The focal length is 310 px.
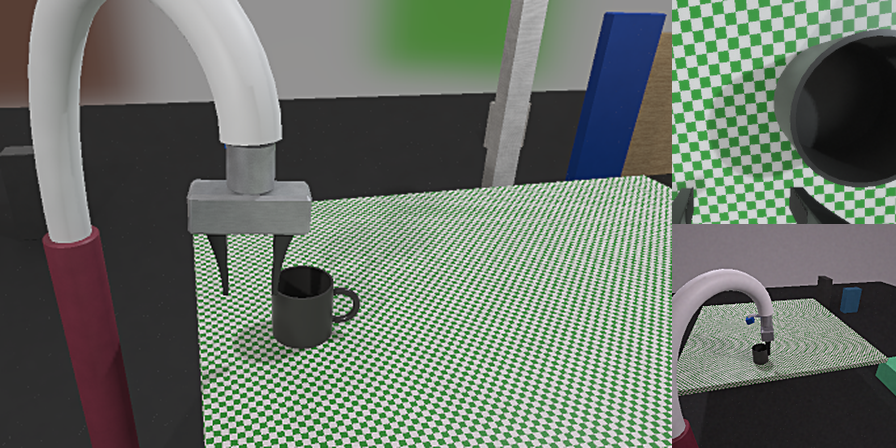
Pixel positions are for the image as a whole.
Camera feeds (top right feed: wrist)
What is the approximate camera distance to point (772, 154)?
25.8cm

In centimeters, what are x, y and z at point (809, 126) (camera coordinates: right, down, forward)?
(1.8, 1.2, 25.5)

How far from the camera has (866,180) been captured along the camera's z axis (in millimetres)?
190

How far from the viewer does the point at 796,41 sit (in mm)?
249

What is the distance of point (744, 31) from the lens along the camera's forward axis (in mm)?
242

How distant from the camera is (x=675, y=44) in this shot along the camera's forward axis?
235 millimetres

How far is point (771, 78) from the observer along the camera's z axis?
25.0cm

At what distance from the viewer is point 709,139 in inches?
9.78

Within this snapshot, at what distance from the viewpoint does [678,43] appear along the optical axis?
0.772ft

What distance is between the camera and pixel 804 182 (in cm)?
26.5

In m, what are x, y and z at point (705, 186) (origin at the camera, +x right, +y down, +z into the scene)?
(-0.066, 0.063, 0.253)
